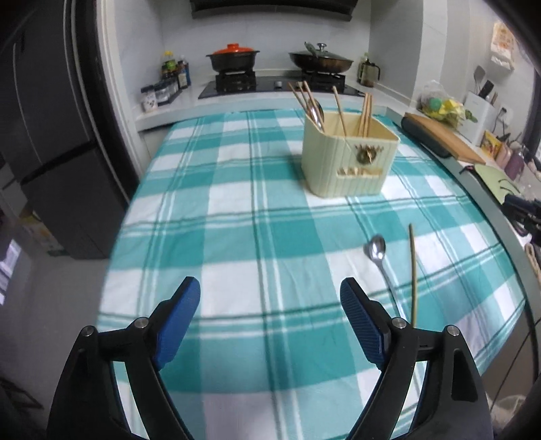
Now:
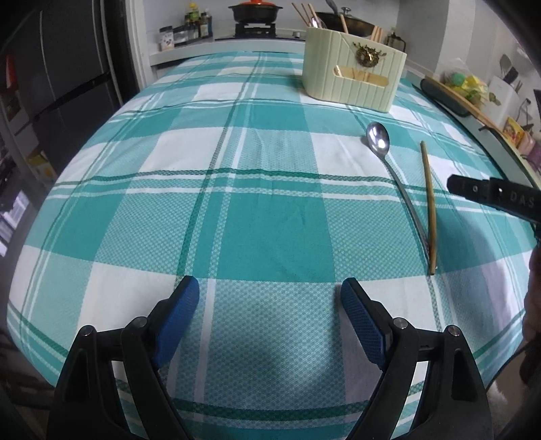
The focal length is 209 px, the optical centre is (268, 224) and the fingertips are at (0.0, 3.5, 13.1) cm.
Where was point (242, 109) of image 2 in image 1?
[264, 231]
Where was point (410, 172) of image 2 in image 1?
[400, 269]
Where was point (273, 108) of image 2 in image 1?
[290, 225]
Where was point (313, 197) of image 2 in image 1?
[337, 323]
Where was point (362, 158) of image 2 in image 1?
[366, 273]
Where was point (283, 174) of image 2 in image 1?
[315, 308]
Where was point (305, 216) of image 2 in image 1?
[335, 338]
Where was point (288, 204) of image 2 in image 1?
[323, 332]
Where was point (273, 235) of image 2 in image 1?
[318, 354]
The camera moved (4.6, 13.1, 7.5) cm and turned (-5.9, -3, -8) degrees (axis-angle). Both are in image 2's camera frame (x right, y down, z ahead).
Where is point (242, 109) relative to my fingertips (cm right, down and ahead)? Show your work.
In image 1: (264, 231)
Lens distortion: too large to triangulate
Depth by eye ≈ 25.3 cm
Right of the camera ≈ -3.5 cm
Down from the camera ≈ -15.6 cm
Offset = (right, down, depth) - fingertips = (-3.5, -15.6, 25.3) - (0.0, 3.5, 13.1) = (-3.5, -19.1, 12.2) cm
Is that point where the fingertips would close? no
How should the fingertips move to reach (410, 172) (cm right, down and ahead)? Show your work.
In image 1: (400, 269)
Lens distortion: too large to triangulate
Depth by eye ≈ 19.3 cm
Right of the camera ≈ 16.2 cm
Down from the camera ≈ -5.9 cm
Offset = (right, down, depth) - fingertips = (16.2, -5.9, 19.3) - (0.0, 3.5, 13.1) = (16.2, -9.4, 6.2) cm
Is that point where the fingertips would close? no
